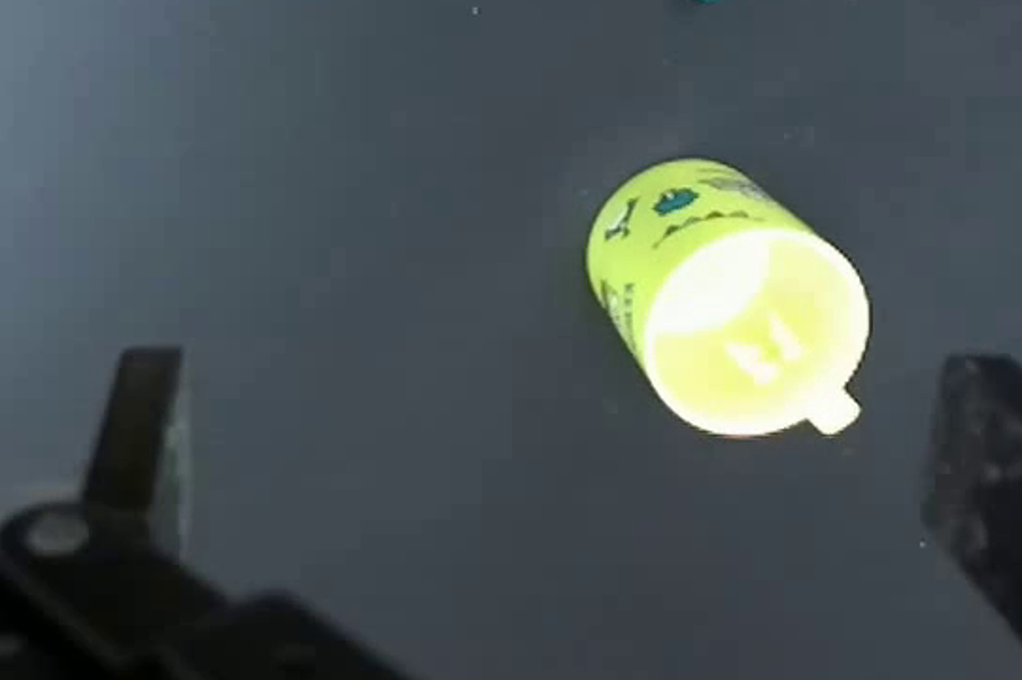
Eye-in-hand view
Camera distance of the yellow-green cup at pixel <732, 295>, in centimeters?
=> 60 cm.
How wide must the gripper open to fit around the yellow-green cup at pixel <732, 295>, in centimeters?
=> About 9 cm, judging by the image.
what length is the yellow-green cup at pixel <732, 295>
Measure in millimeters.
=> My estimate is 134 mm.
